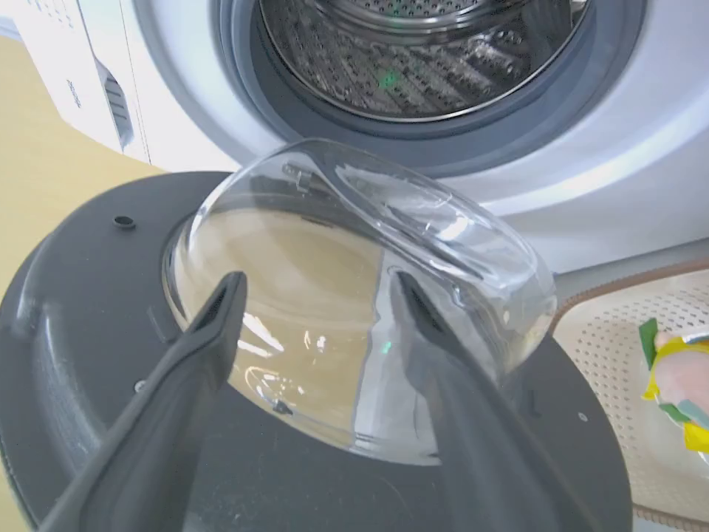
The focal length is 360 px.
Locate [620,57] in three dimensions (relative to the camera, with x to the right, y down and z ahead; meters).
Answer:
(0.207, -0.163, 0.296)

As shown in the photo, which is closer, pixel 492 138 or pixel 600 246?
pixel 492 138

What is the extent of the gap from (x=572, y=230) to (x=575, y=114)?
0.661 feet

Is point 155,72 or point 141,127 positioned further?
point 141,127

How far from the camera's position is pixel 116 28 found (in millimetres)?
296

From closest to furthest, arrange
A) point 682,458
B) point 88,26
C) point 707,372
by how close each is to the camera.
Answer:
point 88,26 < point 707,372 < point 682,458

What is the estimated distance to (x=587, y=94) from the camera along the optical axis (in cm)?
33.5

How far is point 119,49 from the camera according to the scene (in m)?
0.32

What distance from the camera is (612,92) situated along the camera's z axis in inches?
12.92

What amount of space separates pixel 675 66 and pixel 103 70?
0.52 metres

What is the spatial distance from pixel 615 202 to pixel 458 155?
18.9cm

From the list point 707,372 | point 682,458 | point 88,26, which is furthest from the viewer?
point 682,458

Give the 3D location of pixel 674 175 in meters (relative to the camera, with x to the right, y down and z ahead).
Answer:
(0.328, -0.093, 0.398)

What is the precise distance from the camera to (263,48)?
381 millimetres

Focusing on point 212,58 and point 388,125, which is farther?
point 388,125

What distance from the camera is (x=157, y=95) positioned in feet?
1.22

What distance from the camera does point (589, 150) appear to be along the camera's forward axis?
1.278 feet

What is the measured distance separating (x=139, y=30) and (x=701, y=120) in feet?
1.63

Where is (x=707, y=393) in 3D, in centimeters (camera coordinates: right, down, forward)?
(32.5, 11.8, 35.7)

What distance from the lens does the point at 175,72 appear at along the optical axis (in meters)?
0.36

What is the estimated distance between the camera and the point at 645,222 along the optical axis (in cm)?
47.6

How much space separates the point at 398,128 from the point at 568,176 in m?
0.21
